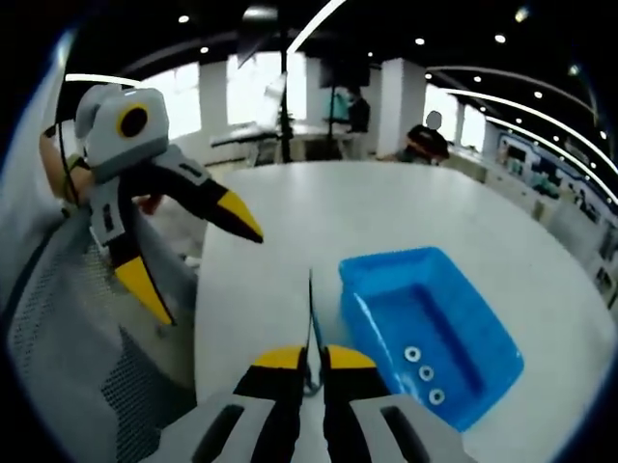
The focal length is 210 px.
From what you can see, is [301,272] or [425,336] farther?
[301,272]

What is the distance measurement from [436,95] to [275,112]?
5.074 m

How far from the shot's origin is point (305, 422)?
0.111 m

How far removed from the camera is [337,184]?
1.661 feet

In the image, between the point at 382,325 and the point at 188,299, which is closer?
the point at 382,325

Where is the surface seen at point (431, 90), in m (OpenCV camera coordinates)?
(2.771, -3.644, 3.071)

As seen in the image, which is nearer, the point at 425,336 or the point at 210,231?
the point at 425,336

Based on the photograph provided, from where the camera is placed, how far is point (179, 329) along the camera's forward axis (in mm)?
177

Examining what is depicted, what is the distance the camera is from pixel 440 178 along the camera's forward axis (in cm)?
67.1

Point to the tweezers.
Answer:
[311,300]

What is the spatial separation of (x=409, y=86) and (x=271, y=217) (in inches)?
166.18

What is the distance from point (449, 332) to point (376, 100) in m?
4.822

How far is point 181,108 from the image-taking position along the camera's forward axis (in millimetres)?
2667

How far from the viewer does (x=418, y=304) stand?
20.0 cm

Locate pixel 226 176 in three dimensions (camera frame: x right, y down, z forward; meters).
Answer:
(-0.271, -0.225, 0.582)

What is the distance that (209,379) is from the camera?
0.433ft

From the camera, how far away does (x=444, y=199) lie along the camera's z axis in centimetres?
48.1

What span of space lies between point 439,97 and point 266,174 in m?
5.344
